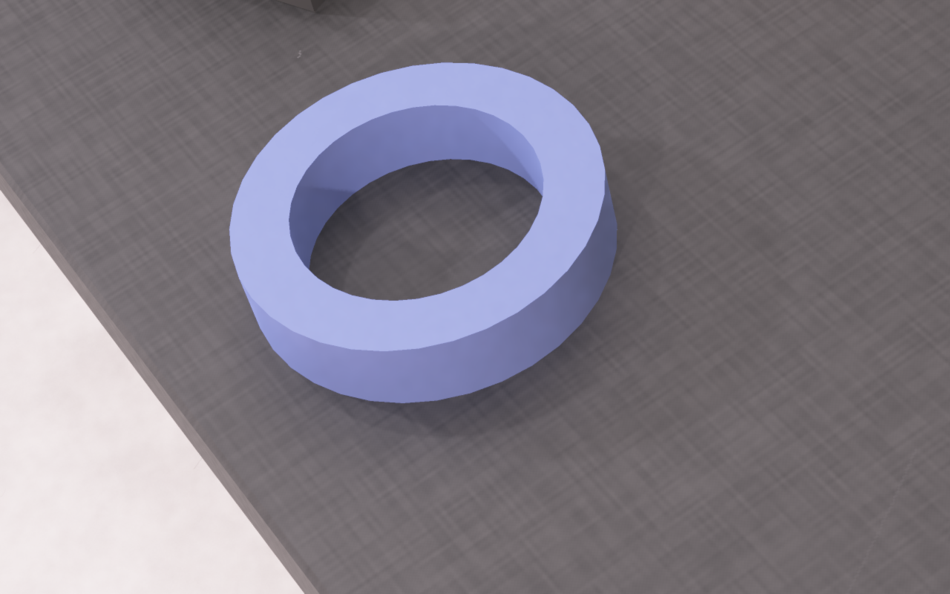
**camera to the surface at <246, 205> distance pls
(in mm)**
I'd say 687 mm.

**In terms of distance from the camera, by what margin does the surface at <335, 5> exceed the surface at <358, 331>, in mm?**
By about 125 mm.

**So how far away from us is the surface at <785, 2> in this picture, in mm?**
It's roughly 732 mm from the lens.

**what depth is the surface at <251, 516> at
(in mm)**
It's about 666 mm away.

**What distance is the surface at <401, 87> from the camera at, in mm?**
707 mm, roughly.

